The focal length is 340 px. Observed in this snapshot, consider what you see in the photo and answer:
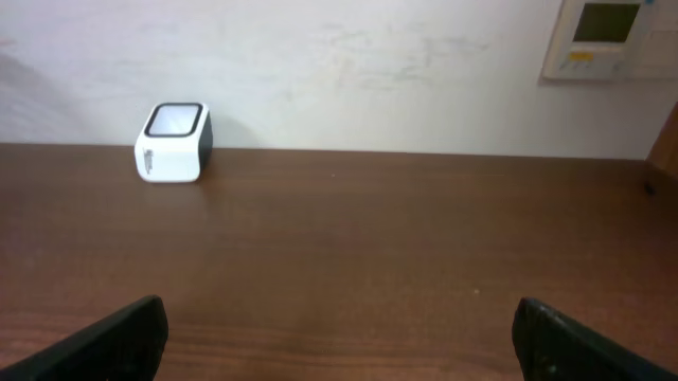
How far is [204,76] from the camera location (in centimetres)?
57.2

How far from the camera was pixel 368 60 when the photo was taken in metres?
0.556

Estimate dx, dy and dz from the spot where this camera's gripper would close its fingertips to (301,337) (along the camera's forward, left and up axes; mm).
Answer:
(190, 29, -88)

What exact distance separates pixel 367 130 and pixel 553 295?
385 mm

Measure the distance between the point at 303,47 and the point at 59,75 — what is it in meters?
0.416

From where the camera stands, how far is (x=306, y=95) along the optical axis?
1.922ft

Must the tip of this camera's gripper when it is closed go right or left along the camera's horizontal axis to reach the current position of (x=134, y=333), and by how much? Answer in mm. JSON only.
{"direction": "left", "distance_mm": 48}

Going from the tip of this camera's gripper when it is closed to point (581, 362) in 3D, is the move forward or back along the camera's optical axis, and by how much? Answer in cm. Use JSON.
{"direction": "back", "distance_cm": 2.6}

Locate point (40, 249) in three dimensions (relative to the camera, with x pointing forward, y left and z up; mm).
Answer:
(371, 322, -66)

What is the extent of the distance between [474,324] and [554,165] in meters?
0.437

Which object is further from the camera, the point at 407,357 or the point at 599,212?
the point at 599,212

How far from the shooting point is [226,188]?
500 mm

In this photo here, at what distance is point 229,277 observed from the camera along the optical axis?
0.342 meters

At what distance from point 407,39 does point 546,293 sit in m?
0.405

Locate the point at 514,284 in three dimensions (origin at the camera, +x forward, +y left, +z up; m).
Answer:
(0.346, -0.181, -0.096)

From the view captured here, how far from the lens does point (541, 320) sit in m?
0.082

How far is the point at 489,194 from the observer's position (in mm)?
507

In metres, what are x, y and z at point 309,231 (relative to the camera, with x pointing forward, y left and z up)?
(0.414, 0.031, -0.051)

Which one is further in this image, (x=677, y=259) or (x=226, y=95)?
(x=226, y=95)

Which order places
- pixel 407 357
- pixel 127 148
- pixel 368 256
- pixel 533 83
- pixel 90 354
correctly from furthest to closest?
pixel 127 148, pixel 533 83, pixel 368 256, pixel 407 357, pixel 90 354

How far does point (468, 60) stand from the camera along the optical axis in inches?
21.78

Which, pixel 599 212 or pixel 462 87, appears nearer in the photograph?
pixel 599 212

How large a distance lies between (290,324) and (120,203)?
0.313 m

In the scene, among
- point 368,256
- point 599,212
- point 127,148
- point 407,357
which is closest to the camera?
point 407,357

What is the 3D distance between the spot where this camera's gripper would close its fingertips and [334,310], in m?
0.229

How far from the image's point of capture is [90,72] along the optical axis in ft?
1.872

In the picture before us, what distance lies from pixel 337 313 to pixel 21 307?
280mm
